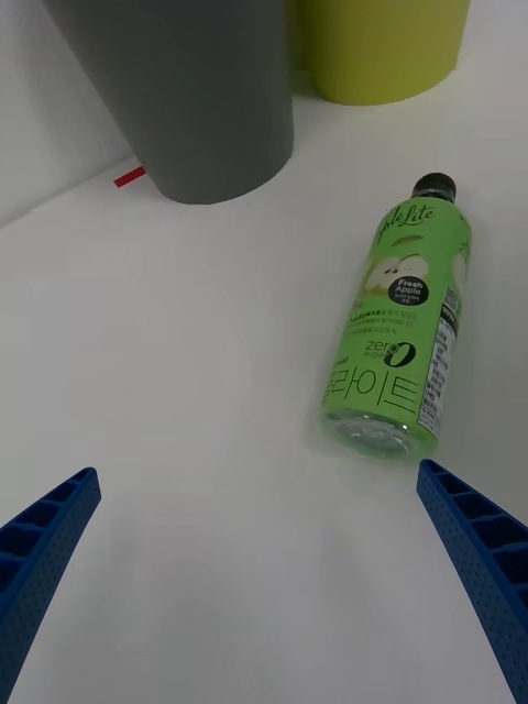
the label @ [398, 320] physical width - 6 cm
